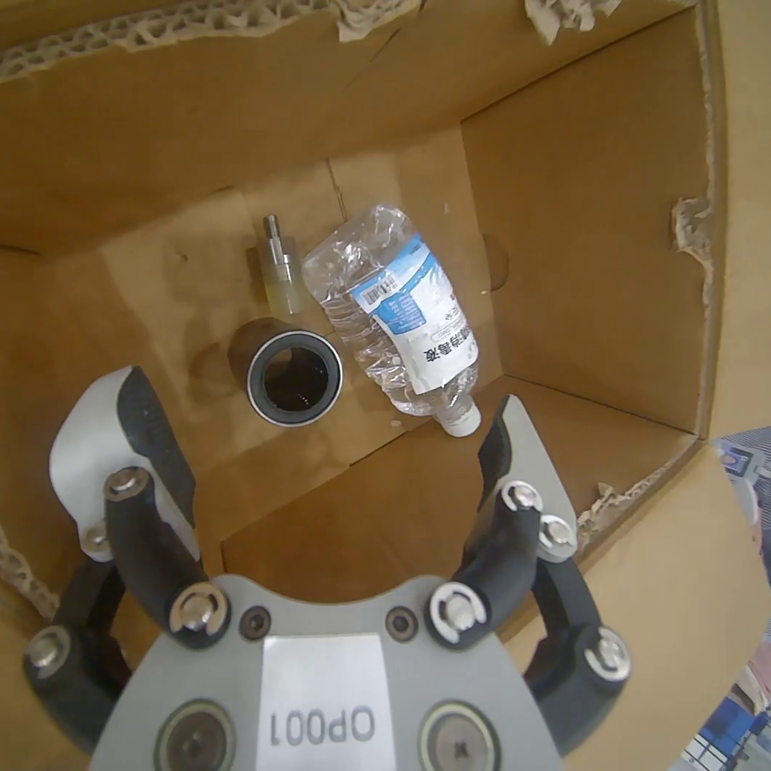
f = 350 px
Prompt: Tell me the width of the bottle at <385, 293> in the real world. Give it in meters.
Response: 0.079 m

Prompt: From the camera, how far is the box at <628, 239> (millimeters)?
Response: 190 mm

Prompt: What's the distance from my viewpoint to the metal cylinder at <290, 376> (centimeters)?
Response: 20.8 cm

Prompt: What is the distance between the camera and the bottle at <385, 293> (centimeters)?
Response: 19.9 cm

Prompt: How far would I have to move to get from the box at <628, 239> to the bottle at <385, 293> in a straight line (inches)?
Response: 5.6 in

